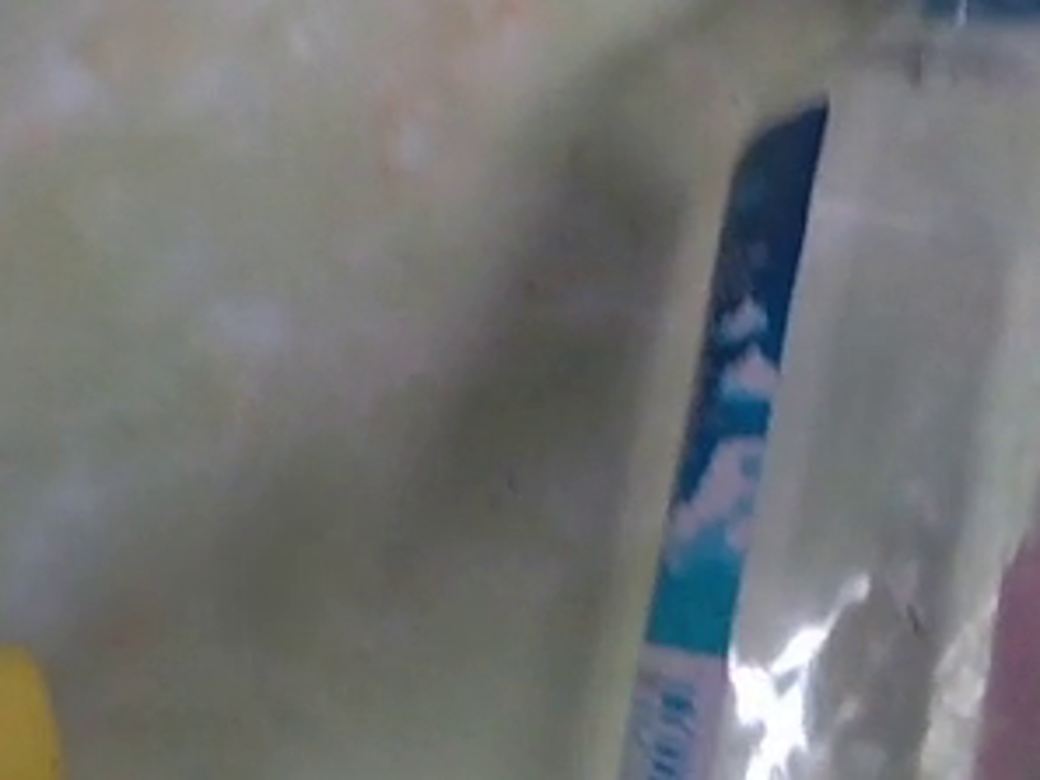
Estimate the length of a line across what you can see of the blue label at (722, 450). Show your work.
Actual size ≈ 6.1 cm
Edge pixels: (685, 653), (785, 120)
Size in pixels = √((785 − 685)² + (653 − 120)²) = 542 px
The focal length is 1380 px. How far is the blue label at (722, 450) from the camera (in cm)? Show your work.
Depth = focal length × actual size ÷ size in pixels = 1380 × 6.1 ÷ 542 = 15.5 cm
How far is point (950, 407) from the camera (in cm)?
14.8
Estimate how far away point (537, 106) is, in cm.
19.4
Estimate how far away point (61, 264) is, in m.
0.172
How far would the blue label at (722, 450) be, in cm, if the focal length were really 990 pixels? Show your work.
Depth = focal length × actual size ÷ size in pixels = 990 × 6.1 ÷ 542 = 11.1 cm
